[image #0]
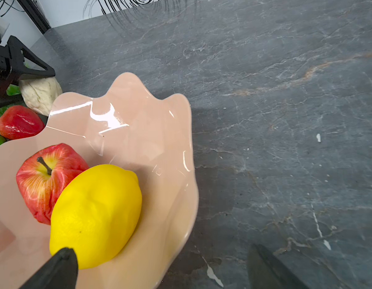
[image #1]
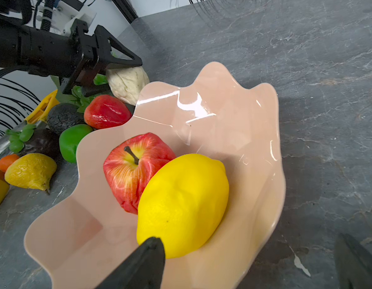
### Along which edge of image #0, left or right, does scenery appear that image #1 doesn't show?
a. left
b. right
b

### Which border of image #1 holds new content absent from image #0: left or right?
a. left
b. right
a

